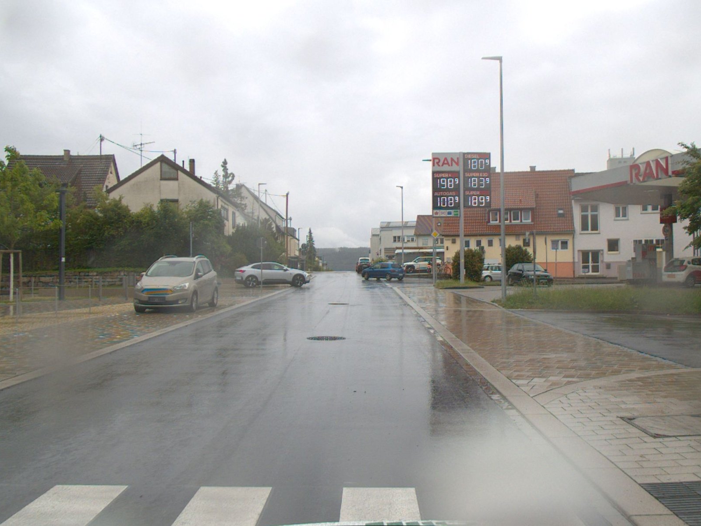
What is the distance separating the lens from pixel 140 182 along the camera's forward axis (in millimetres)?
58932

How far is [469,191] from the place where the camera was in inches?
1614

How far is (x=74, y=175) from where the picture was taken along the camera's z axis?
67.5 m

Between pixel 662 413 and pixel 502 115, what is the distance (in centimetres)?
1885

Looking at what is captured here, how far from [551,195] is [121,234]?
125ft

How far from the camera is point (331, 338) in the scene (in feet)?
49.1

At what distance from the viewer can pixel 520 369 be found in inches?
396

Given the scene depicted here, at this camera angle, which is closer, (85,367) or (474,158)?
(85,367)

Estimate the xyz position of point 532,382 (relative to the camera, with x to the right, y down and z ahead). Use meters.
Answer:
(2.34, 1.46, 9.01)

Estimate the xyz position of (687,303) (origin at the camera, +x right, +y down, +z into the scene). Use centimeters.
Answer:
(1049, 121, 2157)

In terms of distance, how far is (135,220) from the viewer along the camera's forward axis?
5448cm

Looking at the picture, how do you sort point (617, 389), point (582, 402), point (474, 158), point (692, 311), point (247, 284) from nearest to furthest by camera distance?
point (582, 402)
point (617, 389)
point (692, 311)
point (474, 158)
point (247, 284)

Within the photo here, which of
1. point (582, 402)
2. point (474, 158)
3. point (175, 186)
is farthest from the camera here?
point (175, 186)

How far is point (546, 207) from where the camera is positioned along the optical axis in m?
64.7

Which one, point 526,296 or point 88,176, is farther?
point 88,176

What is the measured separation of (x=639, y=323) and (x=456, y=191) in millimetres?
20576

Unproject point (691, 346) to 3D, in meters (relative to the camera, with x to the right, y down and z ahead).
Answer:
(5.71, 1.34, 11.61)

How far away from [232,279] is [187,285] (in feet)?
106

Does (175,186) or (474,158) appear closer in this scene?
(474,158)

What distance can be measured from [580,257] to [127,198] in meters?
39.3

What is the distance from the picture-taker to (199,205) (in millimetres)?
55084

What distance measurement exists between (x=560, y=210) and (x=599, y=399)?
6210 cm

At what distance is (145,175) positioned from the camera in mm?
58925
